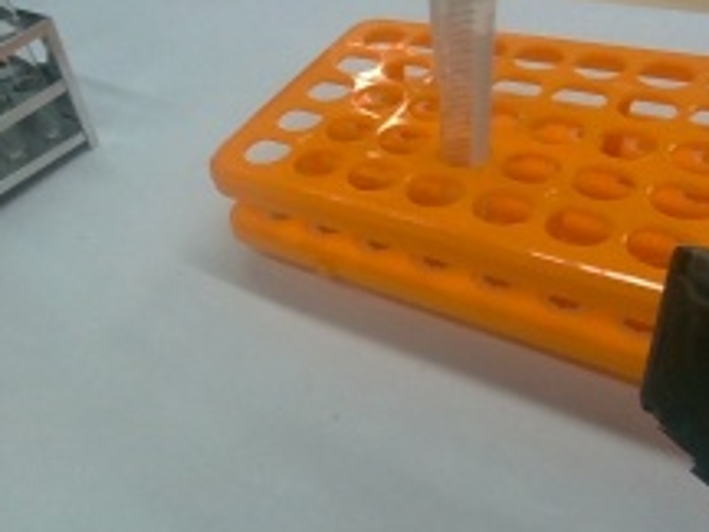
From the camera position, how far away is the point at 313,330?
26.3cm

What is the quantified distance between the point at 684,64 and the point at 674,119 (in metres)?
0.04

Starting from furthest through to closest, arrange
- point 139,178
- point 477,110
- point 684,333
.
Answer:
1. point 139,178
2. point 477,110
3. point 684,333

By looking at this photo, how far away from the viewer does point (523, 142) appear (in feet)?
0.82

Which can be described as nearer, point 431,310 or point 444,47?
point 444,47

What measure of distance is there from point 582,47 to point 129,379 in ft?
0.70

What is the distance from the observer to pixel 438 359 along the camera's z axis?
0.25m

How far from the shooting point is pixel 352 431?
0.23 m

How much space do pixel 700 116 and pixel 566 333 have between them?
98mm

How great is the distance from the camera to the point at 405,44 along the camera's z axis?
31.1cm

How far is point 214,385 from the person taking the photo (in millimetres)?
247

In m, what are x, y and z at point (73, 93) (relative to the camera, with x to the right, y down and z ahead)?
(-0.143, -0.088, 0.348)

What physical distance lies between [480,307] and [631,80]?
104 millimetres

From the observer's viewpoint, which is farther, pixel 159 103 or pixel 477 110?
pixel 159 103

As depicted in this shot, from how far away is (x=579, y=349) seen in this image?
0.23 m

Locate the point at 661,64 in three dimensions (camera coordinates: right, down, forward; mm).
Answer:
(109, -73, 279)

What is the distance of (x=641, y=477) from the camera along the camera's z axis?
211mm

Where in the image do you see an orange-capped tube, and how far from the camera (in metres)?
(457, 24), 0.219 metres
